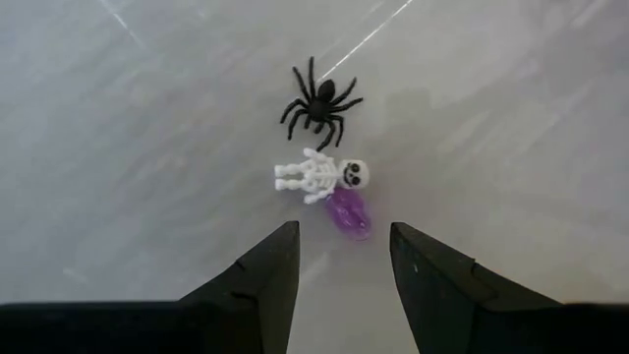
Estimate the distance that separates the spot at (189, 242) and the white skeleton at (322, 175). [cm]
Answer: about 5.7 centimeters
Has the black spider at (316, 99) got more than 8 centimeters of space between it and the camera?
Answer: yes
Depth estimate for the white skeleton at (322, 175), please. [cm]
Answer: about 11.6 centimeters
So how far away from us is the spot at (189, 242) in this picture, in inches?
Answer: about 4.8 inches
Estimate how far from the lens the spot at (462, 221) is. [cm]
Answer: about 13.8 centimeters
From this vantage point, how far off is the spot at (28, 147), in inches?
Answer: about 4.4 inches
